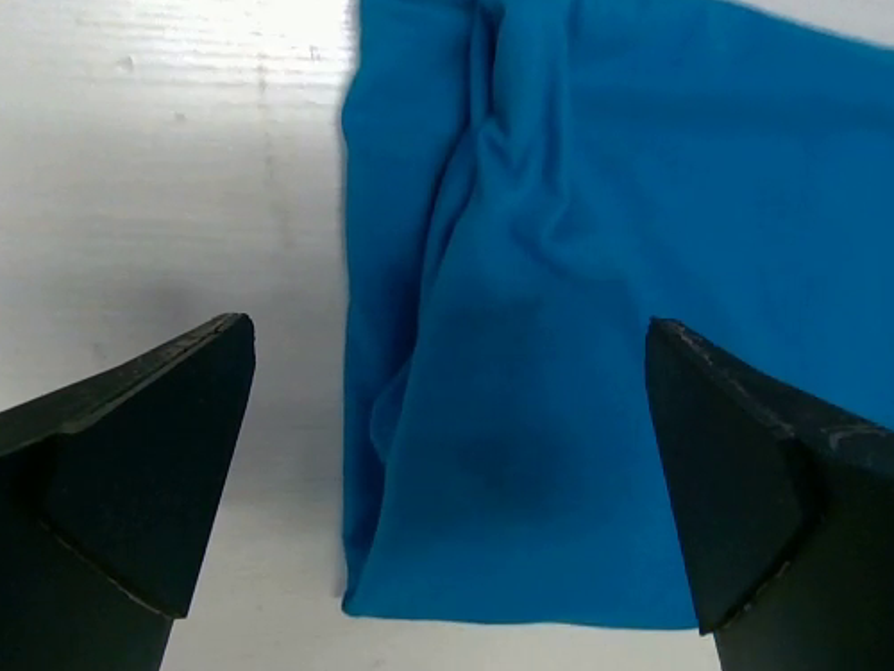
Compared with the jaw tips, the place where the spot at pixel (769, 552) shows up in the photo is lower.
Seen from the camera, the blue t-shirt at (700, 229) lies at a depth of 0.216 meters.
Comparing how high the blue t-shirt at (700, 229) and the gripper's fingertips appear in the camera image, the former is higher.
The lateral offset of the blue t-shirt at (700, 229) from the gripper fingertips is 0.076 meters right.
